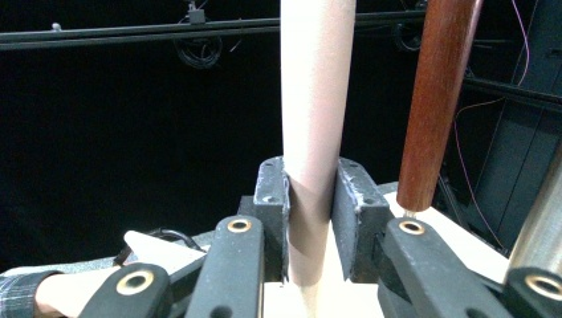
**is the spot at pixel column 506, row 39 nearer to camera compared to the spot at pixel column 480, row 134
(Y/N)**
Y

**From the camera's point of view, is the spot at pixel column 167, row 175 more than 590 millimeters away? (Y/N)**
Y

**is the spot at pixel column 119, row 143 behind the spot at pixel column 475, row 139 depth-wise
(Y/N)**
N

**Estimate the real-world distance between the spot at pixel column 506, row 39 and the spot at pixel column 475, row 139.**
Best guess: 412 millimeters.

